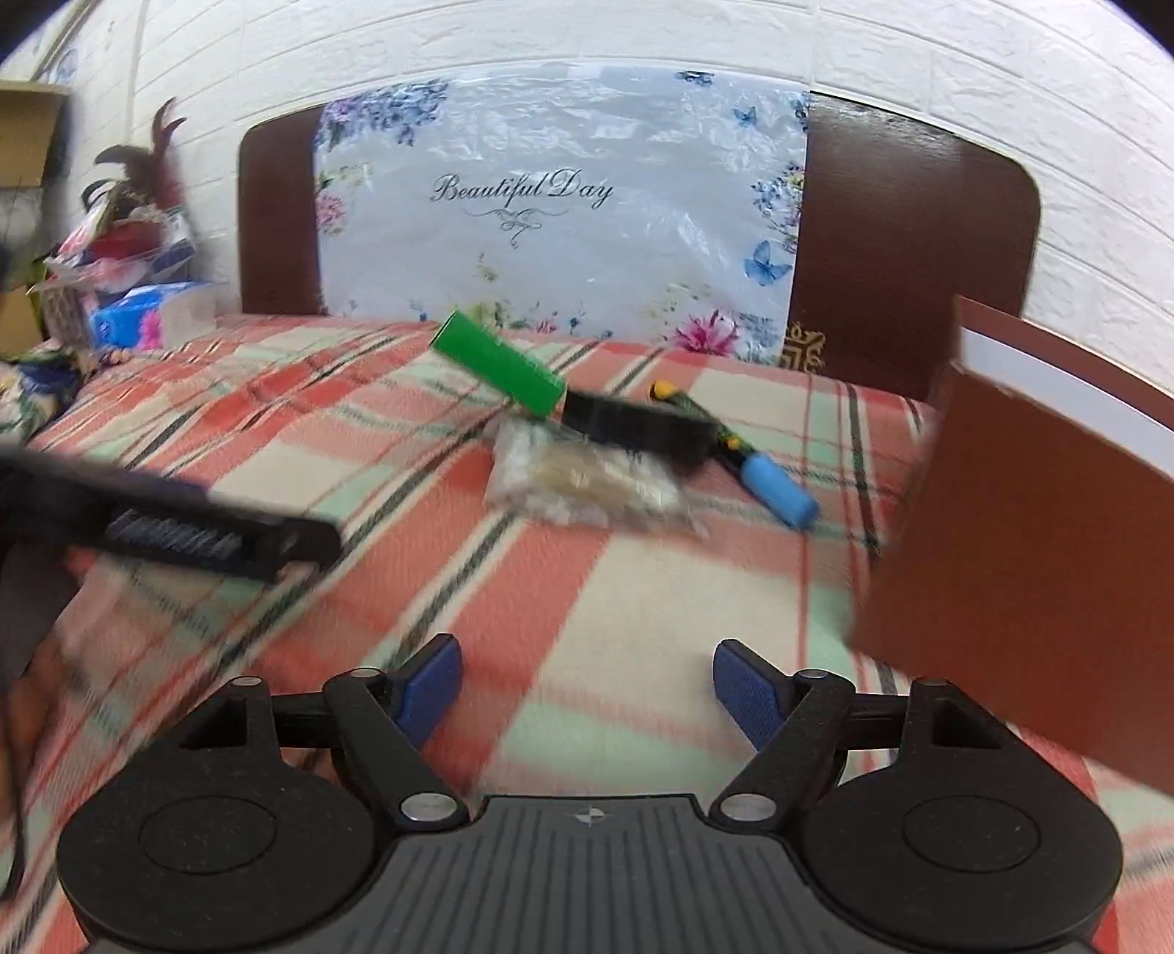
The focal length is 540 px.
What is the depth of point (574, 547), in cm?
20.8
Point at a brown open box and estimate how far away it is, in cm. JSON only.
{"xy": [1028, 529], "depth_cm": 10.6}
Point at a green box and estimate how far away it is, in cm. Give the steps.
Location: (500, 364)
Edge pixels: (487, 384), (512, 345)
Apparent size = √((512 − 487)² + (384 − 345)²) = 46 px
Real size ≈ 1.9 cm
Distance from the camera = focal length × real size / apparent size = 540 × 1.9 / 46 = 22.3 cm
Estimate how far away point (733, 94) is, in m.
0.301
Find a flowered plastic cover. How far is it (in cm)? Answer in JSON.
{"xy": [558, 206], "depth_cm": 38.6}
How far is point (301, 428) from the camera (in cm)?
27.5
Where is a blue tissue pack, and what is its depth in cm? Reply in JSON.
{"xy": [155, 316], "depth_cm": 37.0}
